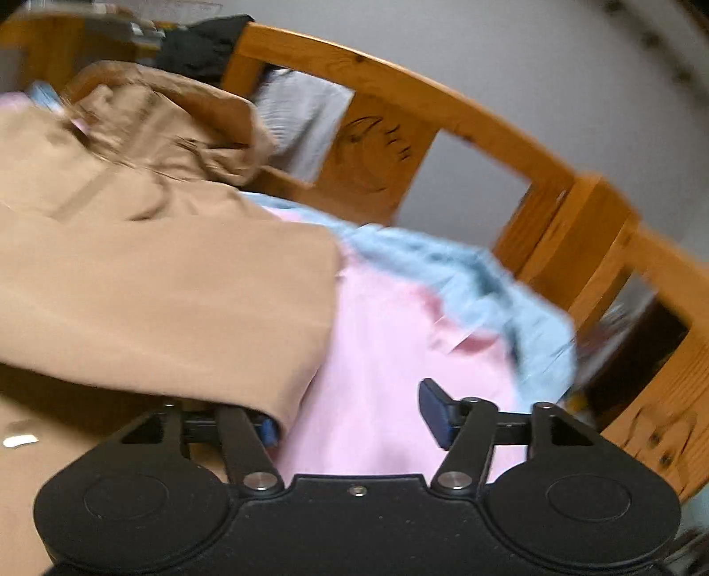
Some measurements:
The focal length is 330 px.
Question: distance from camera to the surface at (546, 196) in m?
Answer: 0.370

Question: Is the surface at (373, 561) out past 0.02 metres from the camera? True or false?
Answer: true

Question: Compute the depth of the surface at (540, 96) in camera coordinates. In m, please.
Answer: 1.371

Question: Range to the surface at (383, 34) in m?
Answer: 1.355

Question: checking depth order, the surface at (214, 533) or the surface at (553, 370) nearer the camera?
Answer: surface at (214, 533)

